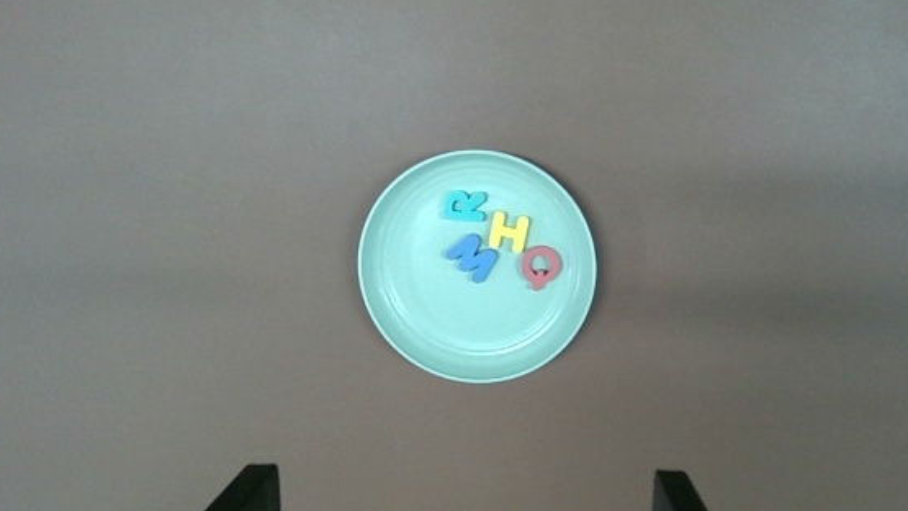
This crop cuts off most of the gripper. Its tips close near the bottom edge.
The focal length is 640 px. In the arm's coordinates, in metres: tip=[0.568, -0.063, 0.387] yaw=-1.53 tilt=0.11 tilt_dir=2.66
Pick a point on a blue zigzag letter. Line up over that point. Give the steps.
Blue zigzag letter: pixel (475, 259)
Going straight down, the gripper lands at: (520, 253)
Error right in the image ≈ -0.038 m
Error up in the image ≈ -0.004 m
Image right, in the arm's axes = (cos(yaw), sin(yaw)) = (cos(-1.53), sin(-1.53)) = (0.041, -0.999)
Image up, in the arm's axes = (-sin(yaw), cos(yaw)) = (0.999, 0.041)
Move = error right × image right + error up × image up = -0.038 × (0.041, -0.999) + (-0.004) × (0.999, 0.041) = (-0.006, 0.038) m
Target = tip + move = (0.568, -0.063) + (-0.006, 0.038) = (0.562, -0.025) m
Distance to move = √((-0.006)² + 0.038²) = 0.038 m
Lined up before the move (within 0.02 m)? 0.038 ≥ 0.02, so no
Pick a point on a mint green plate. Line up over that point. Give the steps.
Mint green plate: pixel (489, 330)
Going straight down, the gripper lands at: (520, 253)
Error right in the image ≈ -0.028 m
Error up in the image ≈ -0.069 m
Image right, in the arm's axes = (cos(yaw), sin(yaw)) = (cos(-1.53), sin(-1.53)) = (0.041, -0.999)
Image up, in the arm's axes = (-sin(yaw), cos(yaw)) = (0.999, 0.041)
Move = error right × image right + error up × image up = -0.028 × (0.041, -0.999) + (-0.069) × (0.999, 0.041) = (-0.070, 0.025) m
Target = tip + move = (0.568, -0.063) + (-0.070, 0.025) = (0.498, -0.038) m
Distance to move = √((-0.070)² + 0.025²) = 0.074 m
Lined up before the move (within 0.02 m)? 0.074 ≥ 0.02, so no
